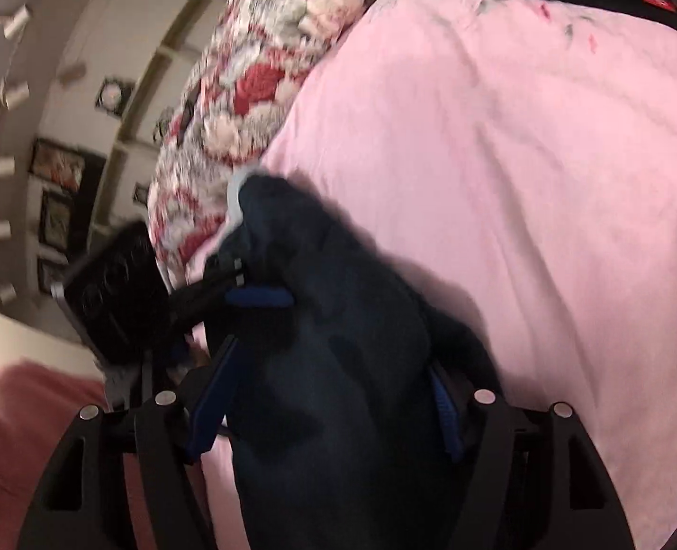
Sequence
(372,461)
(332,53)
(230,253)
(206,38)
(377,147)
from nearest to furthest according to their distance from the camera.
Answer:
(372,461), (377,147), (230,253), (332,53), (206,38)

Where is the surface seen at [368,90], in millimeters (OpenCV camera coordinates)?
(30, -169, 227)

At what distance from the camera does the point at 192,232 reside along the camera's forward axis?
43.0 centimetres

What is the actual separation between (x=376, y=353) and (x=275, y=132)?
330 millimetres

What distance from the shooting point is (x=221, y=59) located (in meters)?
0.35

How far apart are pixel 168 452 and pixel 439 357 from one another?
0.10 m

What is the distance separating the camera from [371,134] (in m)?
0.21

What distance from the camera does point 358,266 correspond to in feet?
0.49

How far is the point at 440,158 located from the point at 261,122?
27.3 centimetres

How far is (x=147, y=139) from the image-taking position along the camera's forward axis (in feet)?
5.64

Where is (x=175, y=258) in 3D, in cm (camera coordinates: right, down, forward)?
(-29.4, -2.8, 46.7)

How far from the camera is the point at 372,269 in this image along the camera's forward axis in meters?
0.14

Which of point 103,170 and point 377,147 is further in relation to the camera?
point 103,170

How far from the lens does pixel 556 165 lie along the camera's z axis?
0.311 ft

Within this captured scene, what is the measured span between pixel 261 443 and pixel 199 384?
0.254 ft

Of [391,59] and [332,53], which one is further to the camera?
[332,53]

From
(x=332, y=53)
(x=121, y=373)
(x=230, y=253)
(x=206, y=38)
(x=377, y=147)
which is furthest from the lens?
(x=206, y=38)

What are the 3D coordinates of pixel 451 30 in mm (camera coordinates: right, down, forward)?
(91, -187, 152)

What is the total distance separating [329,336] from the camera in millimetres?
150

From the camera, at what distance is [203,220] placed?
411 mm

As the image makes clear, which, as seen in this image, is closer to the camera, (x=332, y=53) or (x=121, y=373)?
(x=121, y=373)

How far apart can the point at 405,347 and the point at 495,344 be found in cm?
3.8

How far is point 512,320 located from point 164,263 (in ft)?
1.79
